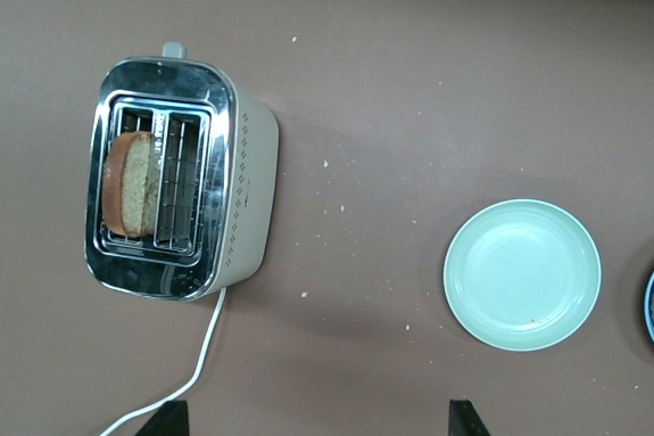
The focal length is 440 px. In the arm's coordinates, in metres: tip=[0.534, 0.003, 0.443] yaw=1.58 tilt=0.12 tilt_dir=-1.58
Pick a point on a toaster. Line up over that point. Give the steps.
Toaster: pixel (216, 136)
Going straight down, the gripper lands at: (380, 259)
Gap right in the picture ~ -0.155 m
Gap up in the picture ~ 0.147 m
Picture right, in the arm's axes = (cos(yaw), sin(yaw)) = (cos(1.58), sin(1.58)) = (-0.009, 1.000)
Picture up, in the arm's axes = (-sin(yaw), cos(yaw)) = (-1.000, -0.009)
Move = gap right * picture right + gap up * picture up = -0.155 * (-0.009, 1.000) + 0.147 * (-1.000, -0.009) = (-0.146, -0.156) m
Goal = tip + move = (0.534, 0.003) + (-0.146, -0.156) = (0.388, -0.153) m
Distance to move = sqrt((-0.146)**2 + (-0.156)**2) = 0.214 m
Lined up before the move (within 0.02 m)? 0.214 >= 0.02, so no
